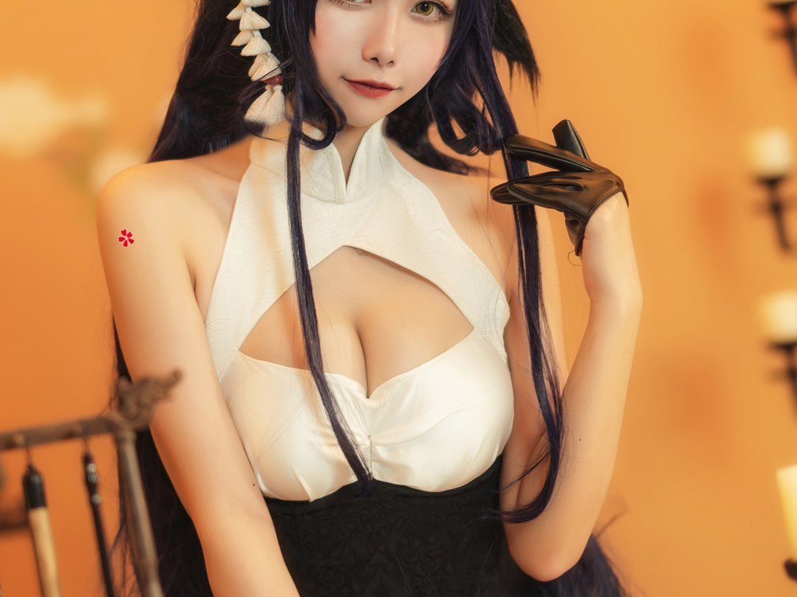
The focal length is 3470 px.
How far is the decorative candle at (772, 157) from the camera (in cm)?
420.0
